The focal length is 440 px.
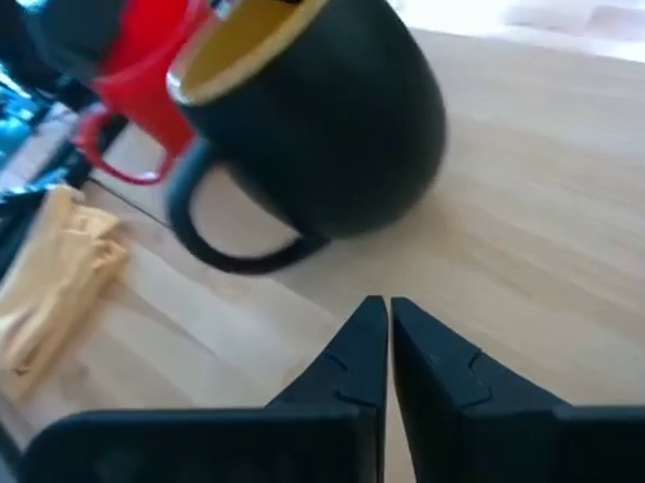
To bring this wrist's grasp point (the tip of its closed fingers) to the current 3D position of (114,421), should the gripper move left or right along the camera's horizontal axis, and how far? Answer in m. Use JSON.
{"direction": "left", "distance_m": 0.036}

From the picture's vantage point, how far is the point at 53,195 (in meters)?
0.57

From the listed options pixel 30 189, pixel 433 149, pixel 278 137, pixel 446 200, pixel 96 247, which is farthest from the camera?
pixel 30 189

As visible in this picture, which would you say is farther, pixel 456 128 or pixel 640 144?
pixel 456 128

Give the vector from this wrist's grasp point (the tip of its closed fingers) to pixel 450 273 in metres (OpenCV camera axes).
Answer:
(0.046, -0.002, 0.108)

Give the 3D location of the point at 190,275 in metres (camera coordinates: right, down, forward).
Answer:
(-0.140, 0.036, 0.479)

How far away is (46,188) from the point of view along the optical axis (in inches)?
23.30

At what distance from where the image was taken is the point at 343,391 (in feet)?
0.21

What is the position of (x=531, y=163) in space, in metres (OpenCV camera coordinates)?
(0.111, -0.042, 0.222)

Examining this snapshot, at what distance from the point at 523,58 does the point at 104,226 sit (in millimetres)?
482

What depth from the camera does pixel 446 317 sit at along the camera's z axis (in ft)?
0.68

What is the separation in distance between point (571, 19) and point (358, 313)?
470mm

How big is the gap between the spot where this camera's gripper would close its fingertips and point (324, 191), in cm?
8.5

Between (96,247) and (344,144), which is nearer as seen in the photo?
(344,144)

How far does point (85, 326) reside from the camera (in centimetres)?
50.8

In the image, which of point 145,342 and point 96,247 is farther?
point 96,247

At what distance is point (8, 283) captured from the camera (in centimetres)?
55.2

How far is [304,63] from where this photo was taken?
0.15 meters

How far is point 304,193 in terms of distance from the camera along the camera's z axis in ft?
0.60

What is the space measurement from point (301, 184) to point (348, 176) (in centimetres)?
1.9

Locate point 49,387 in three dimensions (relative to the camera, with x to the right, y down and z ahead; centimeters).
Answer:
(-29.3, 15.7, 49.2)

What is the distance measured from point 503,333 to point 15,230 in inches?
25.41

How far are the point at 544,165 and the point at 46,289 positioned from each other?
0.53m

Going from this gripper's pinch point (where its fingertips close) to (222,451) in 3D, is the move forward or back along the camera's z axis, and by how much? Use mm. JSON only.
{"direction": "back", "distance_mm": 72}

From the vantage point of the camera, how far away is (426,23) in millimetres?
492

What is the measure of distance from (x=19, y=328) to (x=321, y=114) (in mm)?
493

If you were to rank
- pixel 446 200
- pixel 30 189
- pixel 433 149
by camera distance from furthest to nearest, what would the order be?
pixel 30 189 → pixel 446 200 → pixel 433 149
